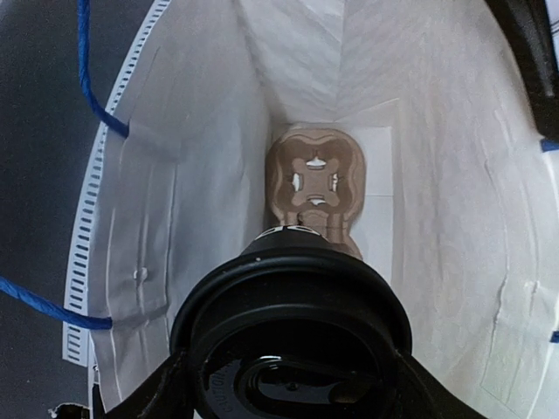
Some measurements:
Of the two, pixel (77,287) and pixel (287,285), the one nearest the camera is pixel (287,285).
Subtracting the depth of pixel (193,382) from that of pixel (136,47) gives 0.256 m.
Measured from the camera, pixel (259,374) is 0.078 m away.
